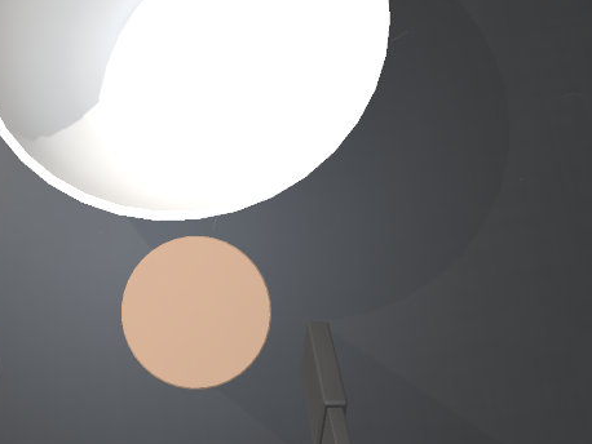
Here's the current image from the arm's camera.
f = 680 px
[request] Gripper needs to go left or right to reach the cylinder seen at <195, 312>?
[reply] right
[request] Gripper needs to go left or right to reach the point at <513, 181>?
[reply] right
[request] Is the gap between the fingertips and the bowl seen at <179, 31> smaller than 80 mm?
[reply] no
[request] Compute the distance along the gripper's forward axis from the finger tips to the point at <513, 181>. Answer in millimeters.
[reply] 95 mm
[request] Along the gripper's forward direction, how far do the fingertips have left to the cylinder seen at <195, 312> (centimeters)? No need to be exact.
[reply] 1 cm
